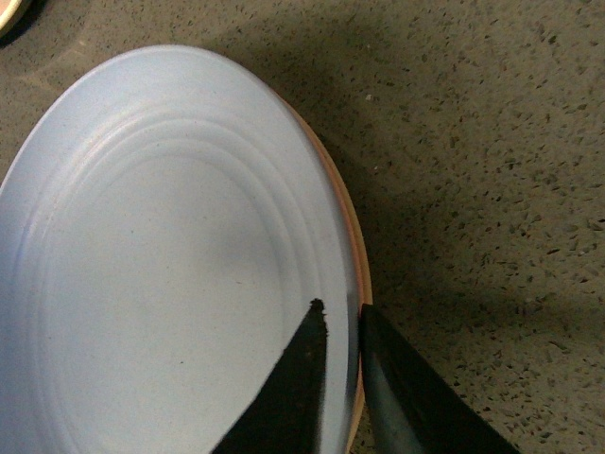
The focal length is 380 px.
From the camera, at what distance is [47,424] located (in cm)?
18.2

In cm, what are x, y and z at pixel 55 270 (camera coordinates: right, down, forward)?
(-13.0, 2.1, 19.6)

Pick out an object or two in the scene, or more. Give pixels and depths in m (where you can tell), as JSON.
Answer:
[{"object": "blue plate", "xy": [162, 274], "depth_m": 0.165}, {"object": "pink plate", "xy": [354, 241]}, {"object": "cream plate", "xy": [10, 12]}]

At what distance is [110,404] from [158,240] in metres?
0.078

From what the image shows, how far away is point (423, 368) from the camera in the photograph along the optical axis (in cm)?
7.3

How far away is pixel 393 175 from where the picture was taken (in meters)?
0.148

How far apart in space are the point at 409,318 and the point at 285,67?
124 millimetres

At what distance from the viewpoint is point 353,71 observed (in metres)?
0.161

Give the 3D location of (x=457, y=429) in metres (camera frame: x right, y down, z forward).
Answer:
(0.025, 0.033, 0.061)

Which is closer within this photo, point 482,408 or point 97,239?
point 482,408

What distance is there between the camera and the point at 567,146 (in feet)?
0.400

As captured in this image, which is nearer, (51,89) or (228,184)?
(228,184)

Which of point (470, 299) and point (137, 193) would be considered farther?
point (137, 193)

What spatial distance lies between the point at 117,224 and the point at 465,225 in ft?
0.509

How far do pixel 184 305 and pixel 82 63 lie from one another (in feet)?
0.630

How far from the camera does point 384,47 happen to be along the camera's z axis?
15.6cm

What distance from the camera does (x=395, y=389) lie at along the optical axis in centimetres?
7.8

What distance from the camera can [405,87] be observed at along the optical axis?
0.493 feet
